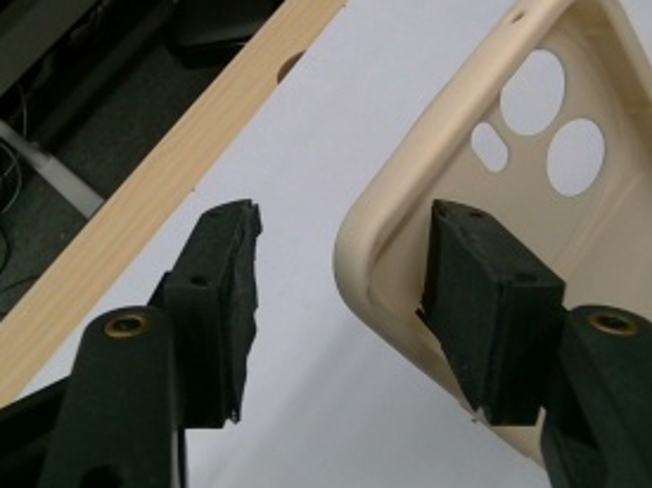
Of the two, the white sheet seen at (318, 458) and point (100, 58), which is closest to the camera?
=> white sheet seen at (318, 458)
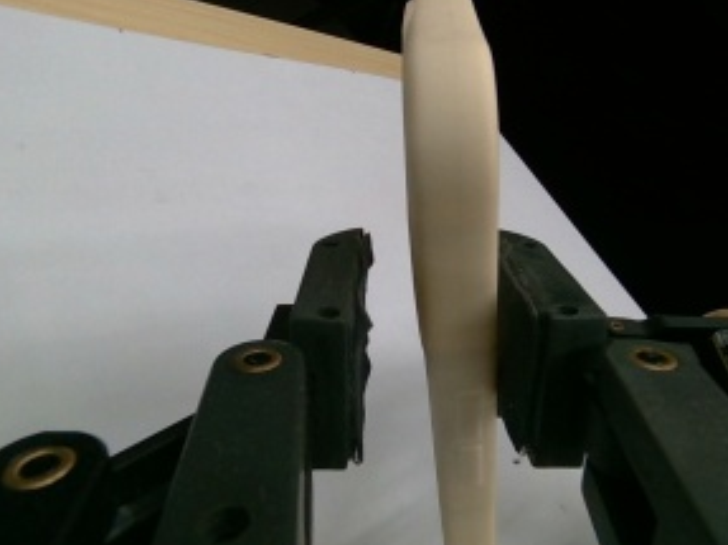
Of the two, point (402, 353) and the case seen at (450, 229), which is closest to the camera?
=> case seen at (450, 229)
